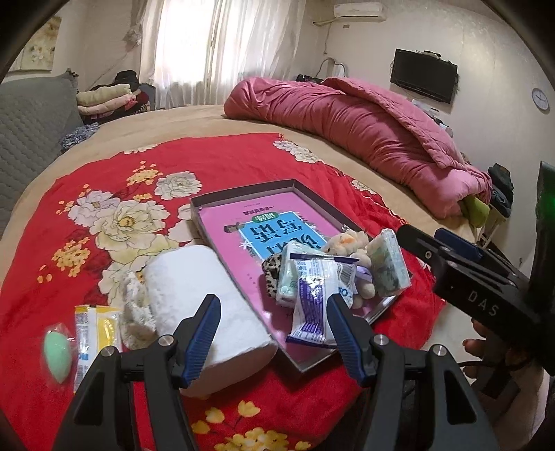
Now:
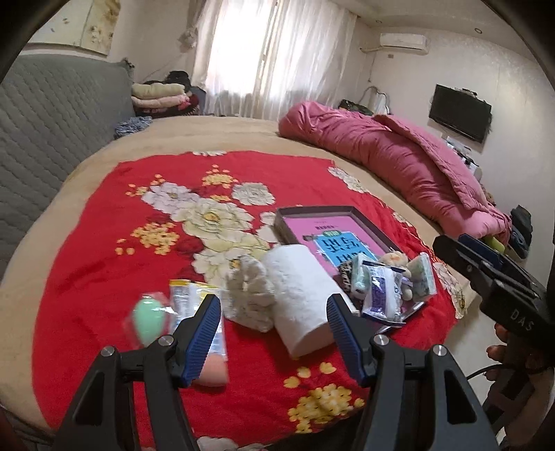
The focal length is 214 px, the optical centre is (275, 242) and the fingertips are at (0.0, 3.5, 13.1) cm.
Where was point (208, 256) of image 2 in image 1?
[114, 271]
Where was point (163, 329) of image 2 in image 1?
[69, 365]
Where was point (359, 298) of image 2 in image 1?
[290, 309]
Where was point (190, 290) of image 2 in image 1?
[89, 317]
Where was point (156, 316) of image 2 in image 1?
[60, 351]
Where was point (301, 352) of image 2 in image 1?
[211, 389]
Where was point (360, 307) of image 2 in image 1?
[289, 325]
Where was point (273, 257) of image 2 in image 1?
[153, 269]
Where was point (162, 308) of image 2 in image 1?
[66, 342]
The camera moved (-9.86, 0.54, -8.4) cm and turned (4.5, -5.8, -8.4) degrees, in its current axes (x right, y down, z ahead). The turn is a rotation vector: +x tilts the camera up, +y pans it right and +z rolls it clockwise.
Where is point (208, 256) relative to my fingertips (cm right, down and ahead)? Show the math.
Same point in image 1: (114, 271)
Lens distortion: too large to triangulate
Depth ≈ 33.9 cm
Right of the camera ≈ -11.0 cm
Down from the camera ≈ 2.3 cm
From the fingertips = (right, down, depth) - fingertips = (-11.0, 2.3, 33.9) - (0.0, 3.5, 13.1) = (-11.0, -1.2, 20.8) cm
Between the fingers? no
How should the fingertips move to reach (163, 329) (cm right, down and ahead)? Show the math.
Same point in image 1: (69, 365)
Lens distortion: too large to triangulate
Depth ≈ 21.5 cm
Right of the camera ≈ -13.5 cm
Down from the camera ≈ 10.5 cm
From the fingertips = (right, down, depth) - fingertips = (-13.5, 10.5, 21.5) - (0.0, 3.5, 13.1) = (-13.5, 7.0, 8.4) cm
Between the fingers? no
